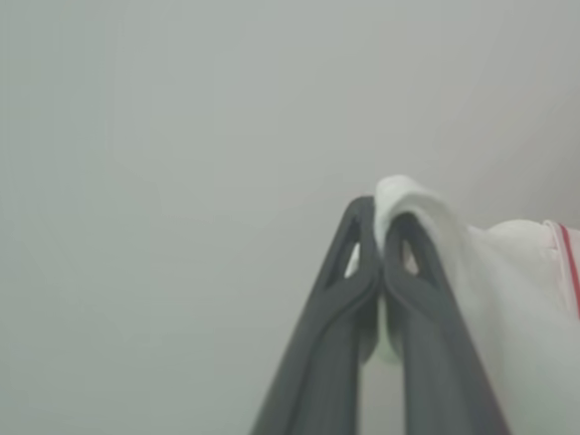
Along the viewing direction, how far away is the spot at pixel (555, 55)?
17.8 in.

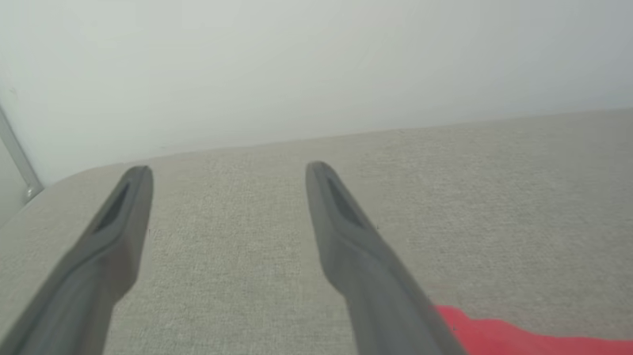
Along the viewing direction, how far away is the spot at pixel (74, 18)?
21.2 in.

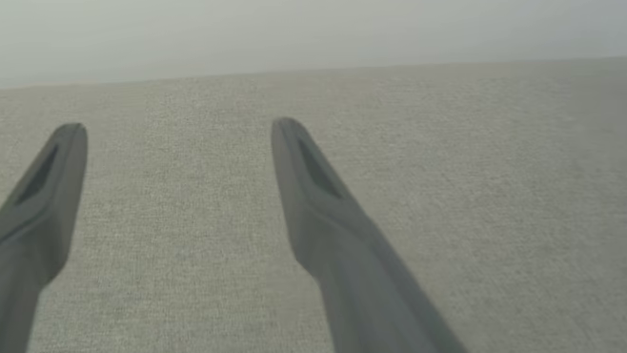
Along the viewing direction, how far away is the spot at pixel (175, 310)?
9.1 in.

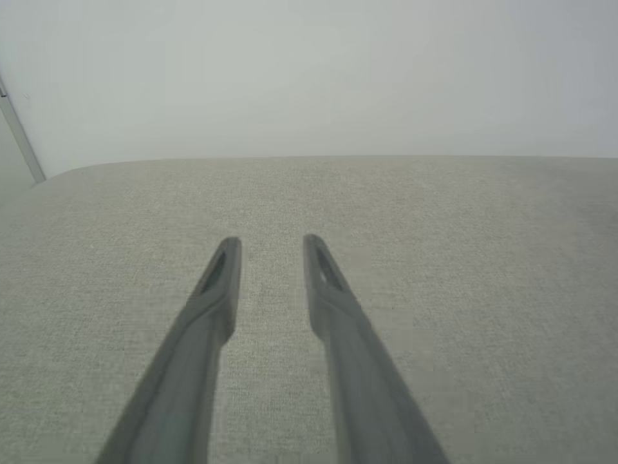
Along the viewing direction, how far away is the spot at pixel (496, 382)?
8.0 in.

